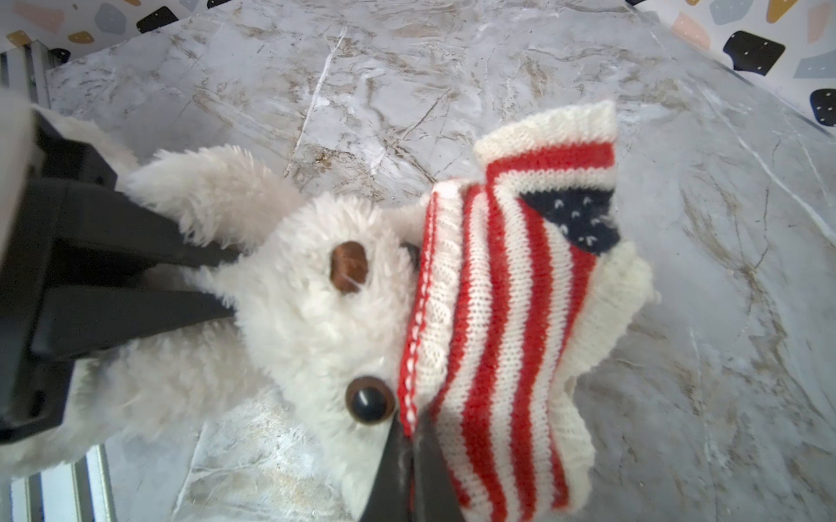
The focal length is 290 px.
Please determine whether the brown bead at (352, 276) exceeds 4.1 inches in straight-line distance from the gripper's fingertips.
No
In this photo, is the gripper on the left or the right side of the knit?
Left
